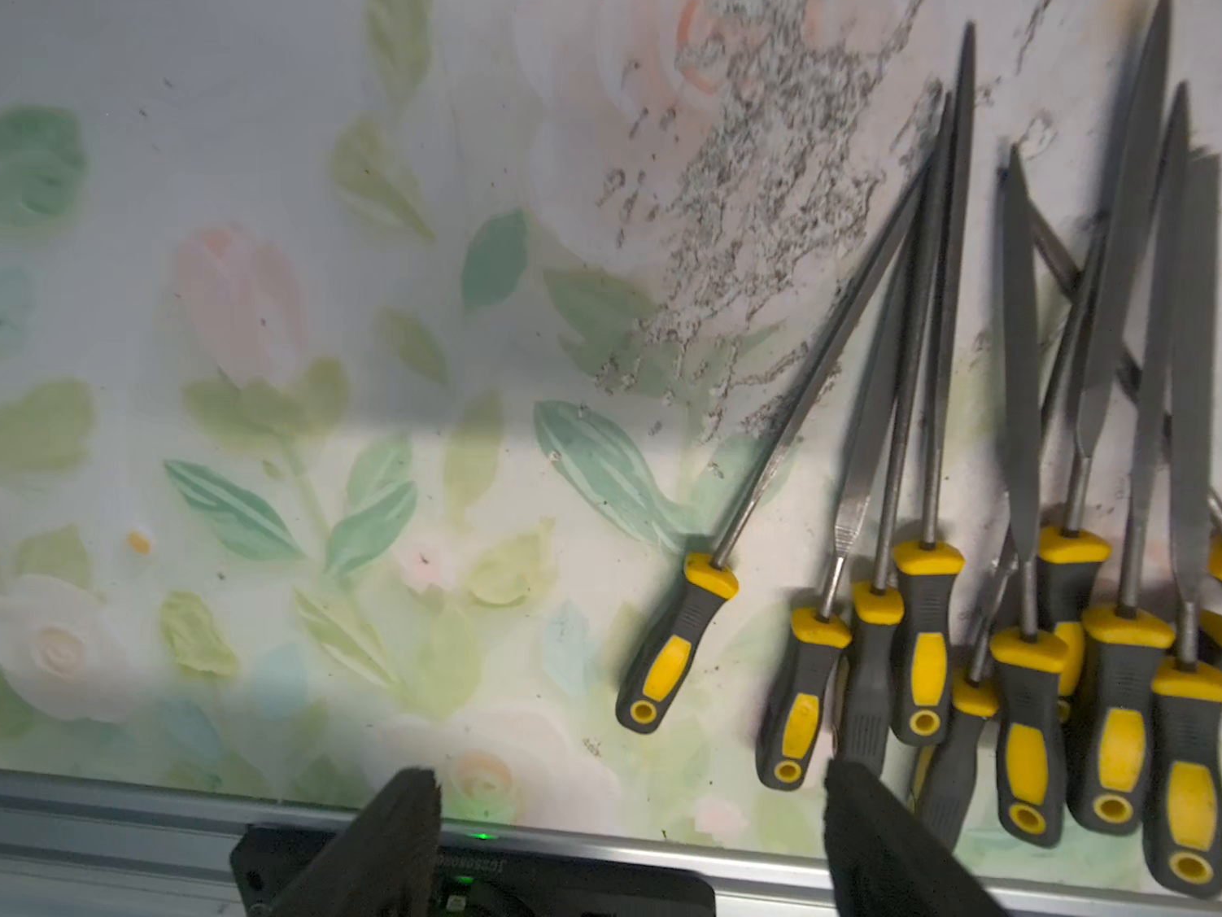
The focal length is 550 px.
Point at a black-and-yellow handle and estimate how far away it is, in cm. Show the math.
Pixel: (660, 667)
Edge pixels: (630, 728), (715, 568)
Size in pixels = √((715 − 630)² + (728 − 568)²) = 181 px
Actual size ≈ 6.0 cm
Distance = focal length × actual size / size in pixels = 550 × 6.0 / 181 = 18.2 cm
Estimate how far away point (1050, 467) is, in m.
0.15
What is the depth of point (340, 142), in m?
0.14
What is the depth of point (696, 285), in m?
0.14
